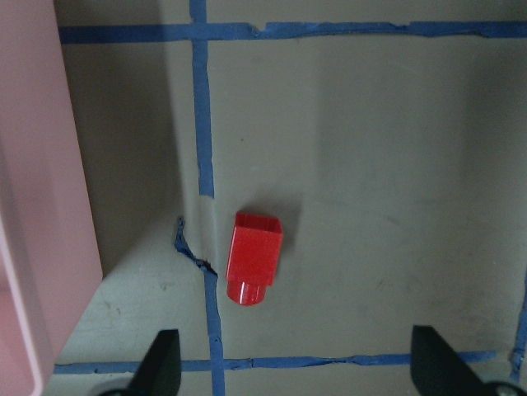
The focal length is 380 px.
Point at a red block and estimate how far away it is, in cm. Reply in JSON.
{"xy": [258, 234], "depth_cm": 23.8}
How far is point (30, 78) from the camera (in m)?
0.192
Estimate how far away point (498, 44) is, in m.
0.242
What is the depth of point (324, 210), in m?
0.268
